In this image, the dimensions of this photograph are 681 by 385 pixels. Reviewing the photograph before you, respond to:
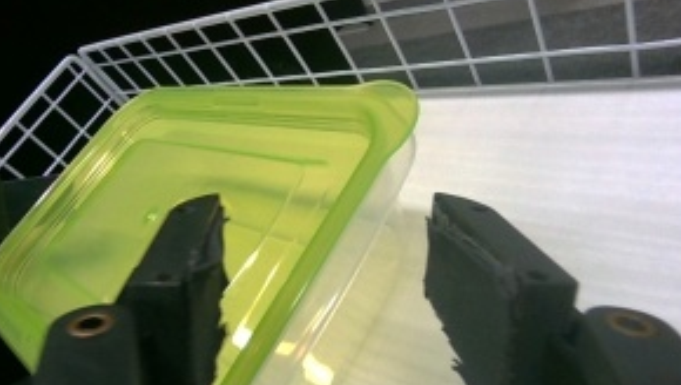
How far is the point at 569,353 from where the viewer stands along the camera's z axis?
0.069 metres

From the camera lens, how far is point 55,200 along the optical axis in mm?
223

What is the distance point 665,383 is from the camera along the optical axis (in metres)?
0.057

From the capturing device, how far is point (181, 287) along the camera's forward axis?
68mm

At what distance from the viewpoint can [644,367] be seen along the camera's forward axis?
0.196ft

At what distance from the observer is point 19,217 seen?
22.5 centimetres

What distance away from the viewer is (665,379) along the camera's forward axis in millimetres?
58

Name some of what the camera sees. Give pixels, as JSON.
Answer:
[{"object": "lid", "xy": [212, 186]}]
